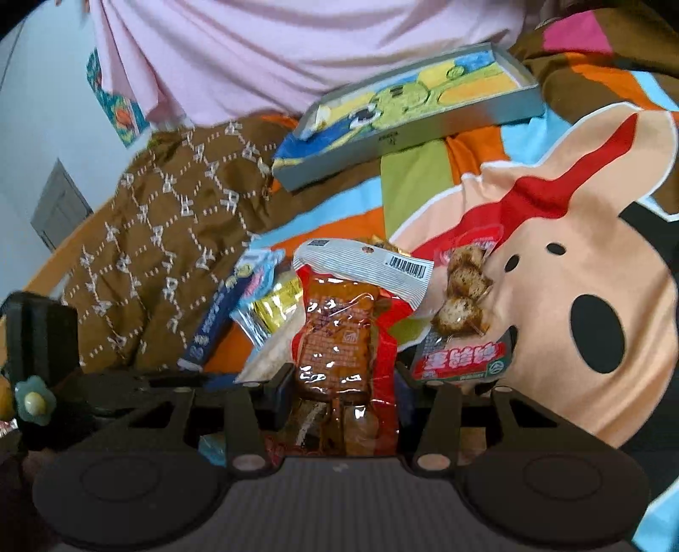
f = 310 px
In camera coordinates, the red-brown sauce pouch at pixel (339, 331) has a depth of 13.8 cm.
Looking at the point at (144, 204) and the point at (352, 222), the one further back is the point at (144, 204).
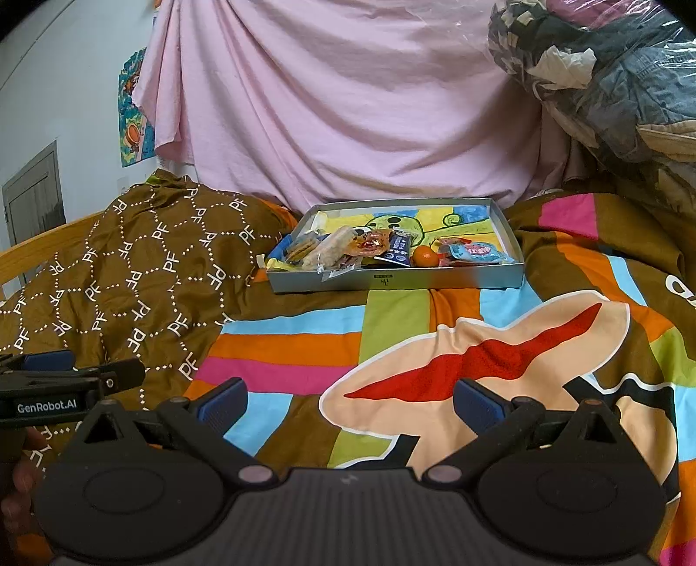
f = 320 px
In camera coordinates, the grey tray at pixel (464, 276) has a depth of 37.5 cm.
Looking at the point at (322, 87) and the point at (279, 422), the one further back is the point at (322, 87).
